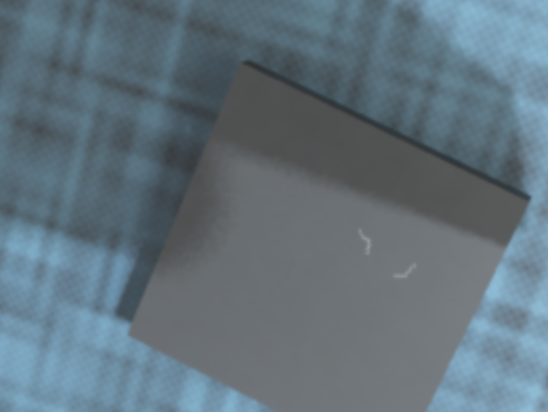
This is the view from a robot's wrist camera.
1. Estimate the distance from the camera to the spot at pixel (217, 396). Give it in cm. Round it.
About 21 centimetres
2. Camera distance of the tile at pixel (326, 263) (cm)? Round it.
About 20 centimetres
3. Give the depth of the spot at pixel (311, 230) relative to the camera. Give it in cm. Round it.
About 20 centimetres
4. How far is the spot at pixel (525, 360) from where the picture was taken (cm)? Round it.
About 20 centimetres
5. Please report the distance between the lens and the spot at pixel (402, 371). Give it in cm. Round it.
About 20 centimetres
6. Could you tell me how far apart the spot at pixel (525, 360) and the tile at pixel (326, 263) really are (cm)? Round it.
About 3 centimetres
